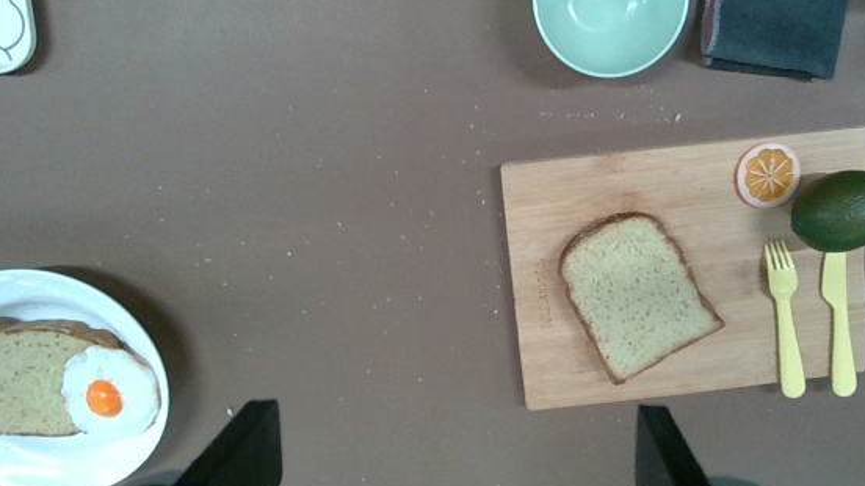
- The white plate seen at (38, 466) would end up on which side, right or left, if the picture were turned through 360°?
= left
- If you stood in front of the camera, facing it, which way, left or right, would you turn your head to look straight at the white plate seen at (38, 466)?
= right
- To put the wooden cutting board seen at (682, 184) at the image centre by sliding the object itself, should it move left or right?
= left
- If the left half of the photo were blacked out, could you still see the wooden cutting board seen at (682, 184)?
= yes
